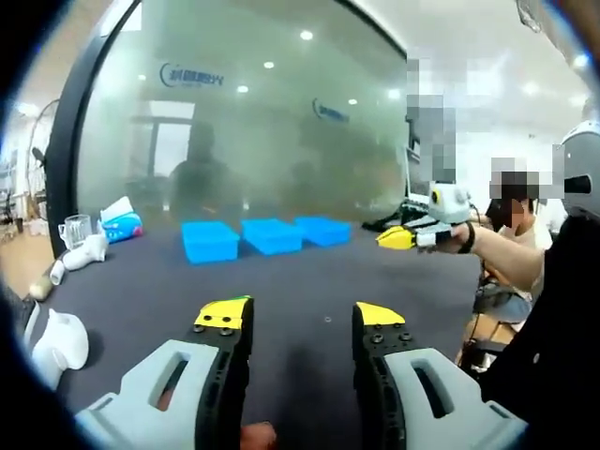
[request] Point to the dark grey table. Answer "skip" if you can't see it.
[reply] (309, 281)
[request] Along the viewing direction, how far away is the spot at pixel (354, 141)? Roughly is fine.
[reply] 956 millimetres
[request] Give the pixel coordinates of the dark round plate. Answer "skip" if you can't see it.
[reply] skip
